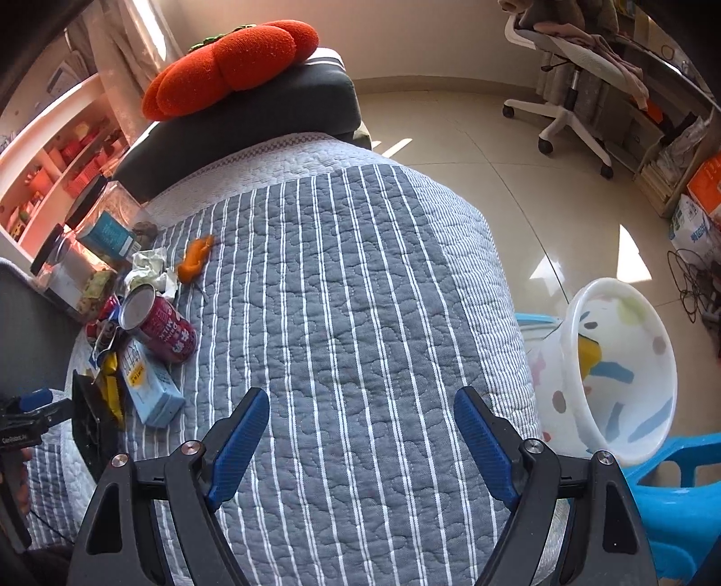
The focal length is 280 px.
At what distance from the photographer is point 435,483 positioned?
18.5cm

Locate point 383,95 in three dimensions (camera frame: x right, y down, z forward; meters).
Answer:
(0.106, -1.107, 1.065)

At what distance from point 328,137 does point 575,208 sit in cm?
77.3

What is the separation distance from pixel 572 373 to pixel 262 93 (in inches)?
22.57

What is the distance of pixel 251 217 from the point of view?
326 millimetres

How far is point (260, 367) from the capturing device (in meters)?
0.25

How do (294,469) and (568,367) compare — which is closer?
(568,367)

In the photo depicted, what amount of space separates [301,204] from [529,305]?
50.3cm

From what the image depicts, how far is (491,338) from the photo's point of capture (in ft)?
0.75

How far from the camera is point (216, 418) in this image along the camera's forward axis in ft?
0.75

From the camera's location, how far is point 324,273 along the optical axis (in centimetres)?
28.1

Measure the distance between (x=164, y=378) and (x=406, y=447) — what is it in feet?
0.80

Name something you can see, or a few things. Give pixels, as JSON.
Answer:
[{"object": "orange pillow", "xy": [234, 59]}, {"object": "blue plastic chair", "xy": [676, 496]}, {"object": "white bin", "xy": [622, 374]}]

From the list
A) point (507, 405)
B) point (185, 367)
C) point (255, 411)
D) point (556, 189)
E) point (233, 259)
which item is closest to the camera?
point (255, 411)

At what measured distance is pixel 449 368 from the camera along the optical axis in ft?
0.74

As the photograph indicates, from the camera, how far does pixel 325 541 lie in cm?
17.3

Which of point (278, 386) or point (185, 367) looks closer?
point (278, 386)

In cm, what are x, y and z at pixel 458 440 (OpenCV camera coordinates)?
(7.7, 9.9, 19.9)
